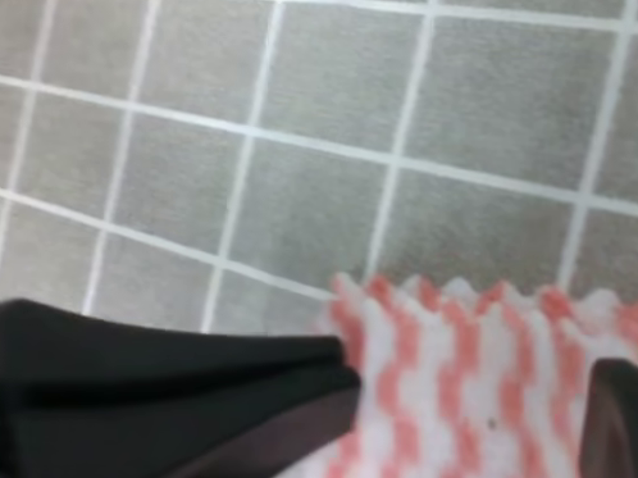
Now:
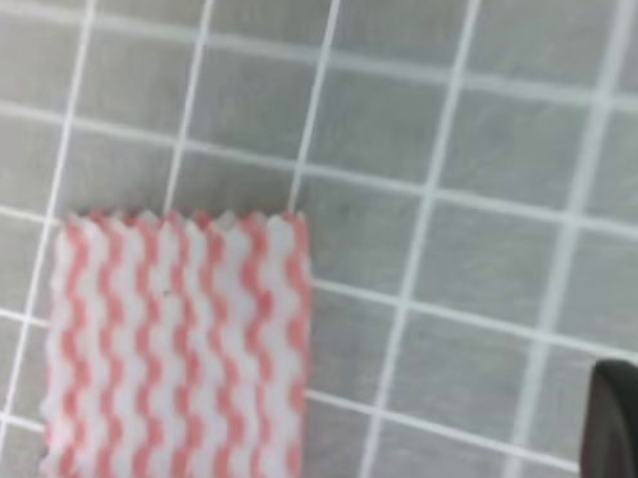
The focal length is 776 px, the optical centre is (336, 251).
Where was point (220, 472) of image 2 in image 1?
out of view
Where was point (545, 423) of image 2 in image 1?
out of view
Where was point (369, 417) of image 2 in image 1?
out of view
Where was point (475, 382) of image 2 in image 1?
out of view
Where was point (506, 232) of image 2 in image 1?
out of view
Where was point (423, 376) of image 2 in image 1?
out of view
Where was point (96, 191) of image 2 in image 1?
[378, 247]
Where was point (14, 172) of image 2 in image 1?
[259, 215]
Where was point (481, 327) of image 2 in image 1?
out of view
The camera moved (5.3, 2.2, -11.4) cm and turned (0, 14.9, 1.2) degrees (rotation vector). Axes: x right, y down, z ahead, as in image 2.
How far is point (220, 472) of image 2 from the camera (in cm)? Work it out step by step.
In image 1: out of view, so can't triangulate
Depth: about 28.3 cm
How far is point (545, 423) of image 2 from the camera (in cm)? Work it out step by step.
In image 1: out of view, so can't triangulate
Depth: about 25.8 cm
